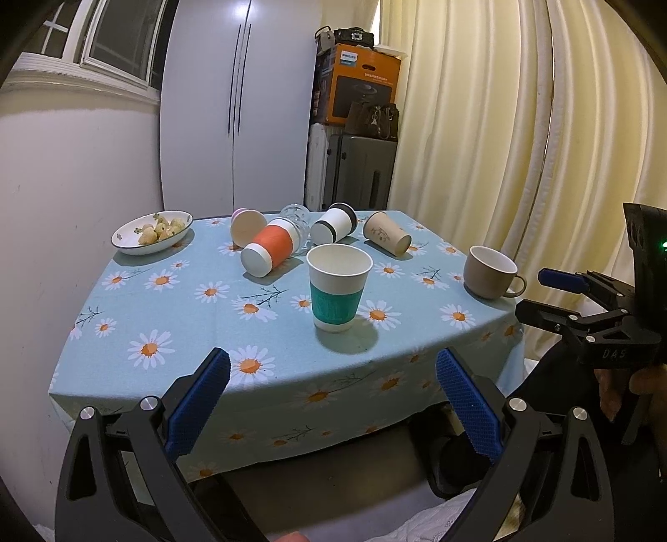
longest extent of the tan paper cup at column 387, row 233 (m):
0.104
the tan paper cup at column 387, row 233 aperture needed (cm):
6.0
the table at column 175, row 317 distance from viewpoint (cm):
29.8
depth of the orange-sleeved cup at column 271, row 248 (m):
0.386
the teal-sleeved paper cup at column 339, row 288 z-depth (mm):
272
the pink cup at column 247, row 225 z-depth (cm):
46.0
